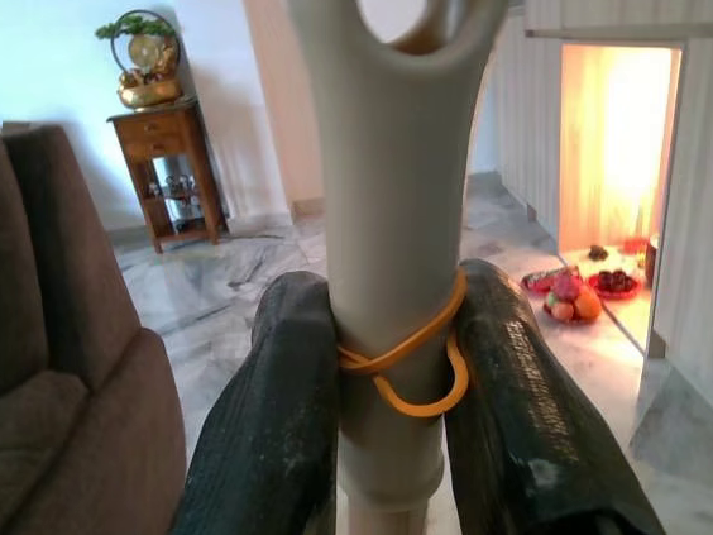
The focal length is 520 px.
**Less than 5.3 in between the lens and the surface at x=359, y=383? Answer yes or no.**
Yes

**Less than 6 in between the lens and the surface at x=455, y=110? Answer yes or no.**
Yes

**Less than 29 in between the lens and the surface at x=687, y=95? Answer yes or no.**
No

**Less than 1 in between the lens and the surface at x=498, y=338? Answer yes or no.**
No

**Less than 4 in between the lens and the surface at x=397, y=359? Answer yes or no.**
Yes

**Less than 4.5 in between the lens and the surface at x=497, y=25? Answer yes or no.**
Yes

